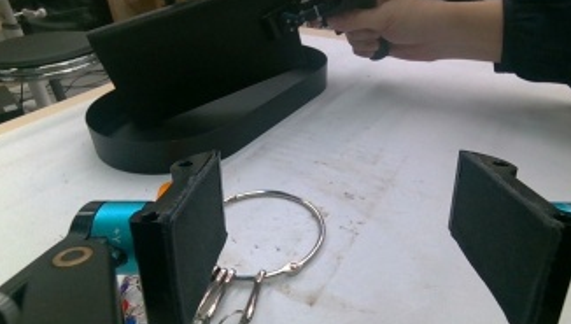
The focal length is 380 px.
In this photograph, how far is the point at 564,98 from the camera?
16.33 inches

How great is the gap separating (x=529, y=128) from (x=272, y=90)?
0.281 meters

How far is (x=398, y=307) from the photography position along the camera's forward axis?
0.200m

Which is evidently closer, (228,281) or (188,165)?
(188,165)

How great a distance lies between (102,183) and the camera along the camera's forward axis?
31.1cm

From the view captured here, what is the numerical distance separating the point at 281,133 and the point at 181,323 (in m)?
0.298

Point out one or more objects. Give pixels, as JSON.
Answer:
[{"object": "key ring", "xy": [279, 233]}]

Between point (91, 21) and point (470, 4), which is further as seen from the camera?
point (91, 21)

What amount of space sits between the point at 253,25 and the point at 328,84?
5.11 inches

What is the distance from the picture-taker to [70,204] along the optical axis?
0.950ft

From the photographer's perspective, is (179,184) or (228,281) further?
(228,281)

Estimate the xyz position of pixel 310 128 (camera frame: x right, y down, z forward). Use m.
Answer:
(0.026, -0.033, 0.376)

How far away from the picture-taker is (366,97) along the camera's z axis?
43.7cm

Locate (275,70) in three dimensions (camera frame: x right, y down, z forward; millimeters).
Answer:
(-10, -100, 422)

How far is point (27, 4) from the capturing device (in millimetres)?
1842

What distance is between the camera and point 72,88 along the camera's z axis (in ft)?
7.215

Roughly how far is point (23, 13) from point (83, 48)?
88.3cm

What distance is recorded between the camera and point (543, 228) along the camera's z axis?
6.9 centimetres
